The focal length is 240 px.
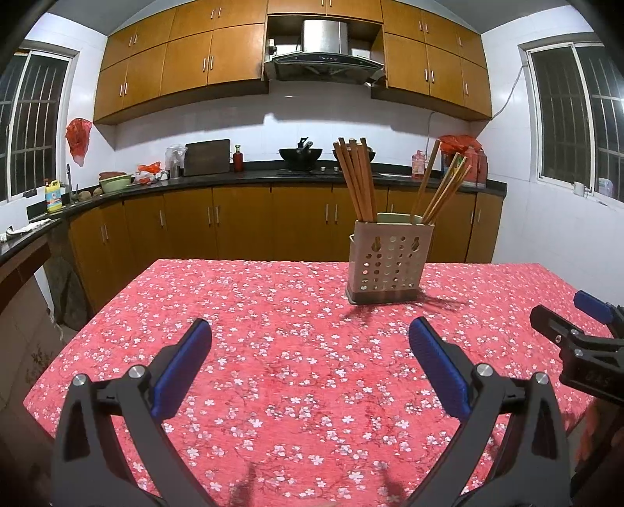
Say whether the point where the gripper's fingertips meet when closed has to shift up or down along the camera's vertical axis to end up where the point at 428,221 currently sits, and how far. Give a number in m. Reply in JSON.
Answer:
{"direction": "up", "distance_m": 0.088}

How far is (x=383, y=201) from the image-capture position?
4.910 feet

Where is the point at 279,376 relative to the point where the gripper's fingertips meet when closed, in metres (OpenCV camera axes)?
(-0.036, 0.105, 0.117)

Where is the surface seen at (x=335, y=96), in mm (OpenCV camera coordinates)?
(209, -1345, 1710)

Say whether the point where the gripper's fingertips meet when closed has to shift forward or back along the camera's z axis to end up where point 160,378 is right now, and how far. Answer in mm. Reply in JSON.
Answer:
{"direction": "back", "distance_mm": 68}

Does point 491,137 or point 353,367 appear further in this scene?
point 491,137

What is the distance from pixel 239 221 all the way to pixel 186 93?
1.153 meters

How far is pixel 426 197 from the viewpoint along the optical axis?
4.946 feet

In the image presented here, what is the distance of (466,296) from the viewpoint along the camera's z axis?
409 mm

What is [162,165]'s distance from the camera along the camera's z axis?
5.862ft

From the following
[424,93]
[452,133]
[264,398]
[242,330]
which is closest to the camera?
[264,398]

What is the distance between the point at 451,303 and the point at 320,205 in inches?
46.35

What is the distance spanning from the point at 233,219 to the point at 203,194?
0.845 feet

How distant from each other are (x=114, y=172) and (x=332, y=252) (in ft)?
6.625

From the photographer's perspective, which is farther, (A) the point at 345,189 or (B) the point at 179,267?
(A) the point at 345,189

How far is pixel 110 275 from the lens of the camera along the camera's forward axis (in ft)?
3.899

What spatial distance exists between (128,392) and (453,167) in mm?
437

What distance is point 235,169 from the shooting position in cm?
180.5

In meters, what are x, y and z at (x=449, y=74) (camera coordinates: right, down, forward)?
(1.152, -1.507, 1.322)

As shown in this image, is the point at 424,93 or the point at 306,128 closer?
the point at 424,93

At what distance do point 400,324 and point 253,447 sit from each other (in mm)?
269

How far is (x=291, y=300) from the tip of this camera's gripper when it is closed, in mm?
278

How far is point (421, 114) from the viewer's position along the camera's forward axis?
1790 millimetres

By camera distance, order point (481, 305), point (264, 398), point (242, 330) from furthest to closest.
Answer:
point (481, 305) → point (242, 330) → point (264, 398)

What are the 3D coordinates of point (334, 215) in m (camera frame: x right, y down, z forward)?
(0.146, -0.247, 1.507)

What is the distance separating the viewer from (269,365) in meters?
0.264

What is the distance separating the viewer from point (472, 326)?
31.7 cm
